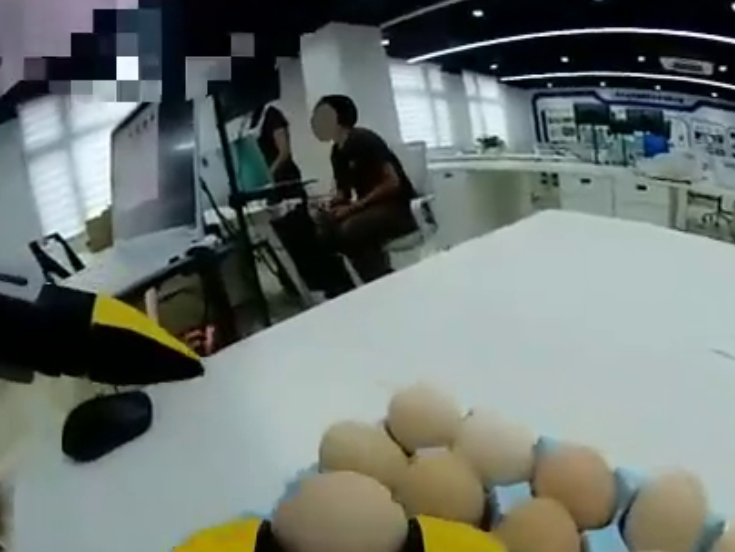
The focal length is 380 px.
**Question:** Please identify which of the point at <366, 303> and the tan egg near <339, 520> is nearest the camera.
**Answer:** The tan egg near <339, 520>

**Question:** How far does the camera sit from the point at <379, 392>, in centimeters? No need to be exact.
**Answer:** 30 centimeters

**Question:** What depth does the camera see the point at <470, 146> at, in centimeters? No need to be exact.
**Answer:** 616 centimeters

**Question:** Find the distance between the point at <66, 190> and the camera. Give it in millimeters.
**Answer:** 2972 millimeters

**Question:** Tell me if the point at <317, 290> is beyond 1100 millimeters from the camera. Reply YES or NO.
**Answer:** YES

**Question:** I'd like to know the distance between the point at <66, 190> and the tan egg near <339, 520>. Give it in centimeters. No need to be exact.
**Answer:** 430 centimeters

